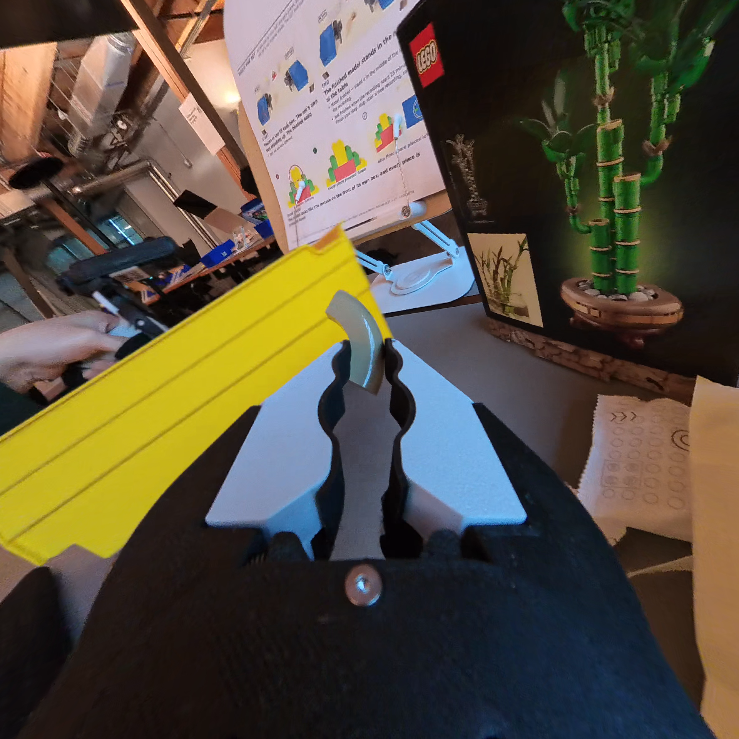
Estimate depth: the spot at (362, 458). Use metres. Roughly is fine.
0.31 metres, roughly.
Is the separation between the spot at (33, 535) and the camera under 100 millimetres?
No.
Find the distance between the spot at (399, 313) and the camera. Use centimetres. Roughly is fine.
The spot at (399, 313) sits about 49 centimetres away.
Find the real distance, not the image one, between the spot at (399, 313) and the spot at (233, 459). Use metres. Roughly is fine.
It comes to 0.43 metres.
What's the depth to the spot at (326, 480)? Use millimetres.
Roughly 72 millimetres from the viewpoint.
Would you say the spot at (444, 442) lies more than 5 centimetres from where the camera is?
Yes.
